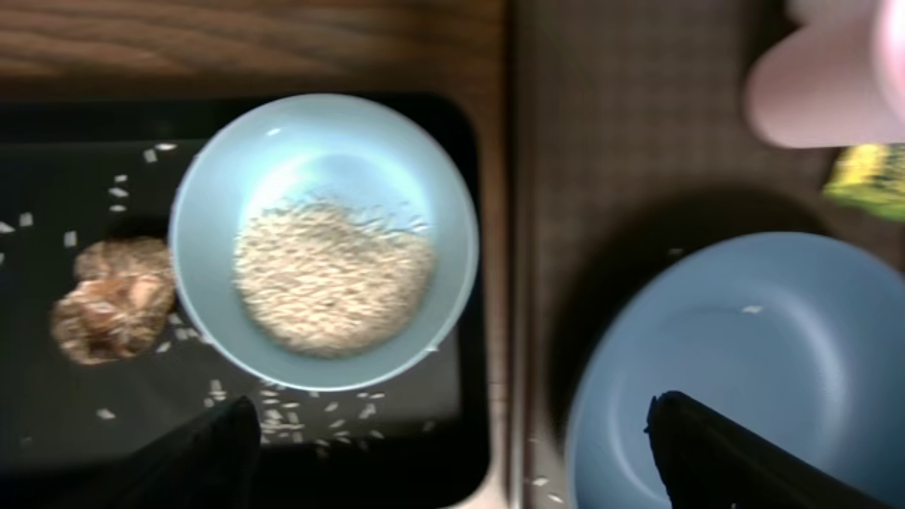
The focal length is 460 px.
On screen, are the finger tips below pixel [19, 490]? No.
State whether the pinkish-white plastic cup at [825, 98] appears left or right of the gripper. Right, judging by the image.
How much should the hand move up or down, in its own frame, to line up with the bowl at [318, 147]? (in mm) The up/down move of the end effector in its own frame that lines it up with the bowl at [318, 147] is 23 mm up.
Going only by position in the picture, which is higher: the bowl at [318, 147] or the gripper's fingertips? The bowl at [318, 147] is higher in the picture.
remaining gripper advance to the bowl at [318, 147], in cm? 15 cm more.
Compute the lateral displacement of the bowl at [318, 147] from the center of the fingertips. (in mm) Something like 64 mm to the left.
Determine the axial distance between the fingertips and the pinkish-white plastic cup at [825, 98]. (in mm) 141 mm ahead.
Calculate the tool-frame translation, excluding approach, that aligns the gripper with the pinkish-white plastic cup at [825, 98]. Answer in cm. It's 16 cm to the right and 5 cm up in the gripper's frame.
